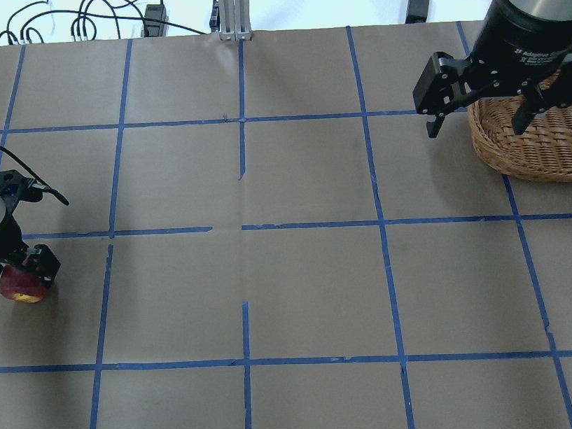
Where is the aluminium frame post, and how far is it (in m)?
(234, 1), 0.974 m
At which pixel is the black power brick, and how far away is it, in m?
(418, 7), 1.154 m
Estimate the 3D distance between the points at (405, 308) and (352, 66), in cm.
52.5
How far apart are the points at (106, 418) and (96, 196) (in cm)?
40.2
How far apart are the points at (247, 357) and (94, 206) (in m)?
0.40
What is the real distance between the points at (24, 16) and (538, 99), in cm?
118.7
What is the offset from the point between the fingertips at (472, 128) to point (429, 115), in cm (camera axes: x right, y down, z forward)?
-5.8, -0.8, -2.5
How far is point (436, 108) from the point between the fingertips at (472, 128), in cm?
7.3
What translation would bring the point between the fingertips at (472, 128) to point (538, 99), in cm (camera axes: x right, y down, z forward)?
3.0, -1.3, -6.8
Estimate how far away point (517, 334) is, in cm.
77.8
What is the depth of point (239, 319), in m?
0.81
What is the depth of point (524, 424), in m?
0.73
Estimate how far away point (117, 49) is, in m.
1.08
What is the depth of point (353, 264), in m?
0.84
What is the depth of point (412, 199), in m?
0.89
